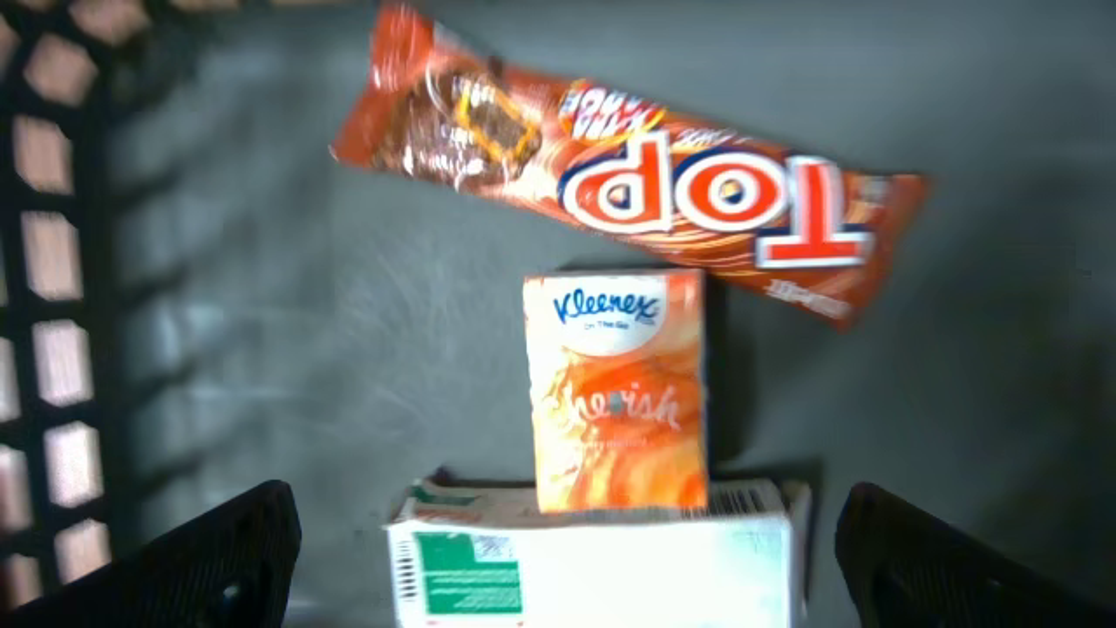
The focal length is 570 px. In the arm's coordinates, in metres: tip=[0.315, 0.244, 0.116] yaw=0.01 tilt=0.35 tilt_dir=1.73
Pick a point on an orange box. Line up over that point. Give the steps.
Orange box: pixel (614, 323)
Where the gripper would land: (571, 401)
Offset right in the picture ≈ 0.012 m
Offset up in the picture ≈ 0.024 m
Picture right, in the arm's axes = (cos(yaw), sin(yaw)) = (cos(0.01), sin(0.01)) = (1.000, 0.010)
Picture up, in the arm's axes = (-sin(yaw), cos(yaw)) = (-0.010, 1.000)
Move = offset right × picture right + offset up × picture up = 0.012 × (1.000, 0.010) + 0.024 × (-0.010, 1.000) = (0.012, 0.024) m
New position = tip + move = (0.315, 0.244) + (0.012, 0.024) = (0.327, 0.268) m
Distance to move = √(0.012² + 0.024²) = 0.027 m
Already lined up (within 0.02 m)? 0.027 ≥ 0.02, so no
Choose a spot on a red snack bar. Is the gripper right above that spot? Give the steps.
Red snack bar: pixel (571, 149)
Where the gripper would land: (571, 401)
Offset right in the picture ≈ -0.001 m
Offset up in the picture ≈ 0.074 m
Picture right, in the arm's axes = (cos(yaw), sin(yaw)) = (cos(0.01), sin(0.01)) = (1.000, 0.010)
Picture up, in the arm's axes = (-sin(yaw), cos(yaw)) = (-0.010, 1.000)
Move = offset right × picture right + offset up × picture up = -0.001 × (1.000, 0.010) + 0.074 × (-0.010, 1.000) = (-0.002, 0.074) m
New position = tip + move = (0.315, 0.244) + (-0.002, 0.074) = (0.313, 0.318) m
Distance to move = √((-0.002)² + 0.074²) = 0.074 m
Lined up (within 0.02 m)? 0.074 ≥ 0.02, so no
